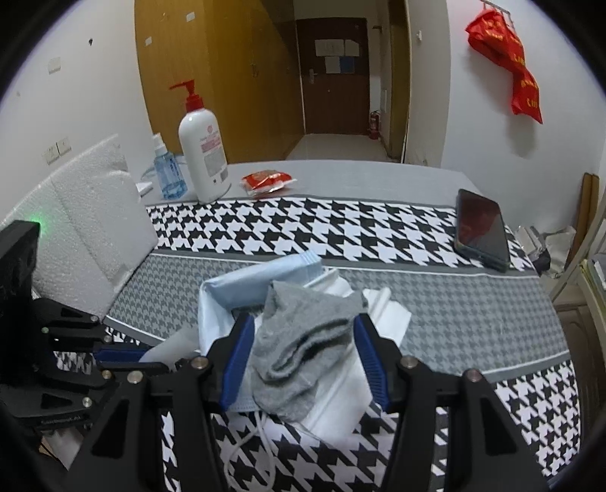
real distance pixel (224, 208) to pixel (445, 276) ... 30 centimeters
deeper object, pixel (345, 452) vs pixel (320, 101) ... pixel (320, 101)
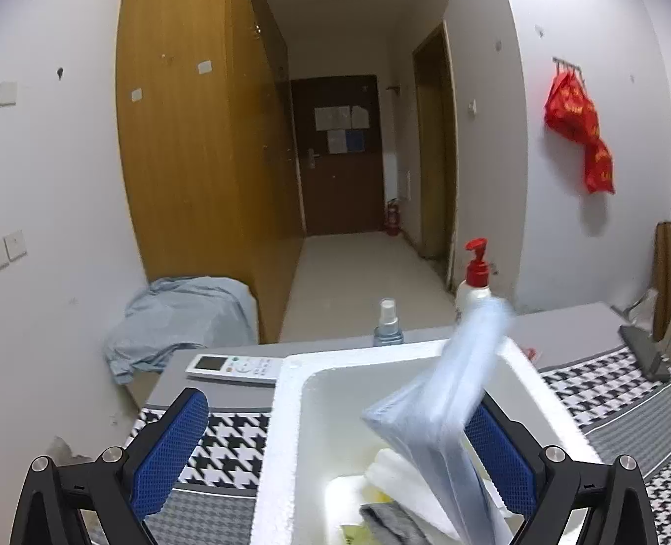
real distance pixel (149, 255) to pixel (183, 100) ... 77 centimeters
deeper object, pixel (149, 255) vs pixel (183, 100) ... pixel (149, 255)
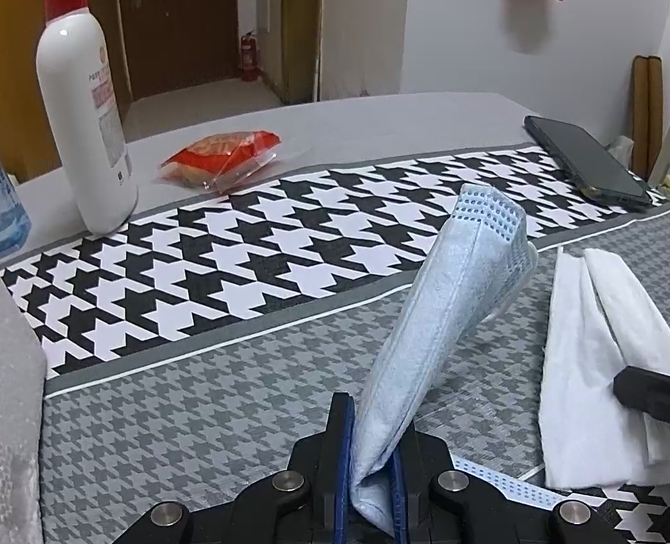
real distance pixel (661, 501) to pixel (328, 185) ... 26 centimeters
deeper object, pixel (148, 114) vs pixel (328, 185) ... pixel (148, 114)
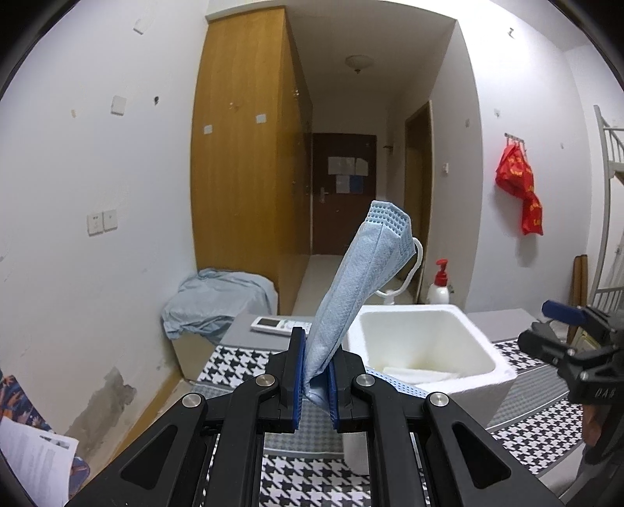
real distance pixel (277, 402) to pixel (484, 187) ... 160 centimeters
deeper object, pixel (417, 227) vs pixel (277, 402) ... pixel (417, 227)
